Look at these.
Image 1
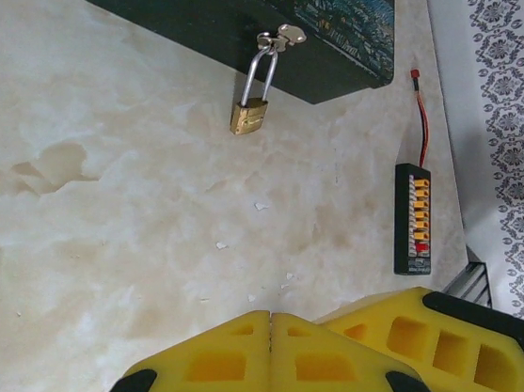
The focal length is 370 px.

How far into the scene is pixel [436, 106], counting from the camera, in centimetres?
Its depth is about 59 cm.

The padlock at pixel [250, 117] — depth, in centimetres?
I'd say 30 cm.

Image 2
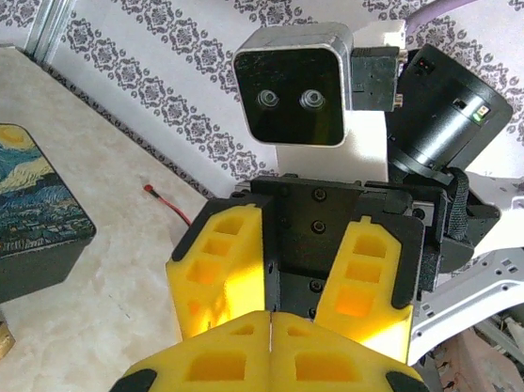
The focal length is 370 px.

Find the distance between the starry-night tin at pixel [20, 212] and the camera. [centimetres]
35 cm, roughly.

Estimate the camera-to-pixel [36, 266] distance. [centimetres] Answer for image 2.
I'd estimate 36 cm.

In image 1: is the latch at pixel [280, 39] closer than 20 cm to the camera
no

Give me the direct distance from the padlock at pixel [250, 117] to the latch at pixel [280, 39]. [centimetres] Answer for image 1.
Straight line: 7 cm.

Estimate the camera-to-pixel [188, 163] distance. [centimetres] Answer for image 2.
It's roughly 80 cm from the lens.

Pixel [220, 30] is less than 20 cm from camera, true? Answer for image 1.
no

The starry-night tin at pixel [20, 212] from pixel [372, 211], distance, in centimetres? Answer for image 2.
I get 35 cm.

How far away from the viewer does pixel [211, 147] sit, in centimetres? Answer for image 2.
Pixel [211, 147] sits about 77 cm away.

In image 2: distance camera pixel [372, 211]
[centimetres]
14 cm or so.

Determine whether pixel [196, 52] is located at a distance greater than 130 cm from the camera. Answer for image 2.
no

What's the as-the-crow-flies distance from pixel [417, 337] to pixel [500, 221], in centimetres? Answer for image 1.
About 66 cm apart.

